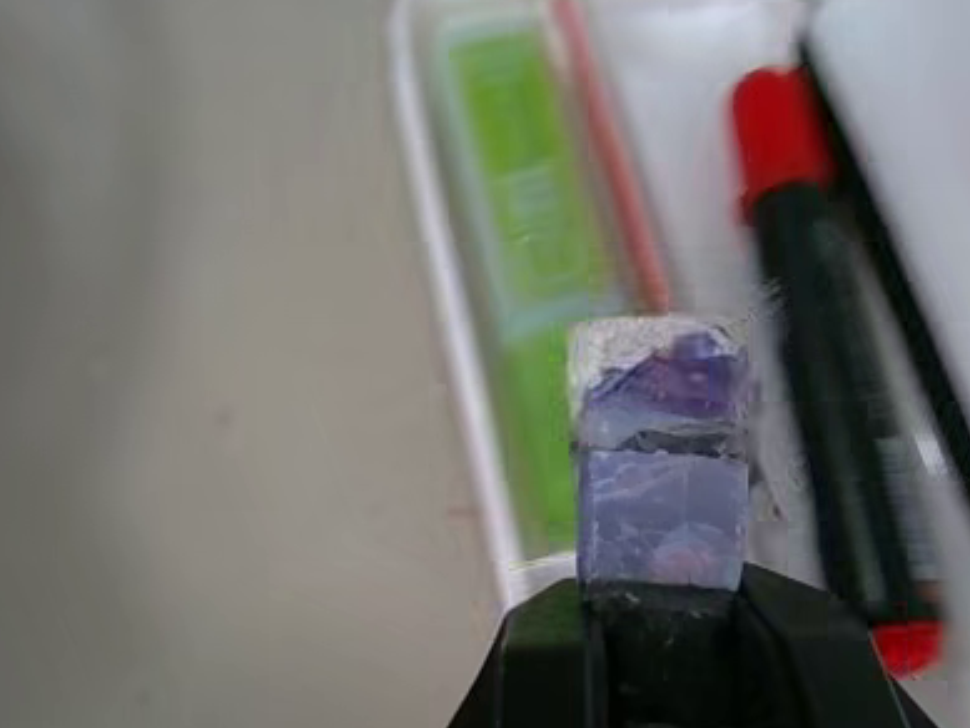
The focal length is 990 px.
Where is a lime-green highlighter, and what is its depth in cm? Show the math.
Pixel: (547, 277)
Opposite edges: (474, 294), (616, 267)
Span in the image = √((616 - 474)² + (294 - 267)²) = 145 px
Actual span ≈ 3.0 cm
Distance = focal length × actual span / span in the image = 990 × 3.0 / 145 = 20.5 cm
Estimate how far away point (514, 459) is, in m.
0.18
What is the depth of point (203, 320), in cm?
19.9
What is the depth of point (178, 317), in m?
0.20
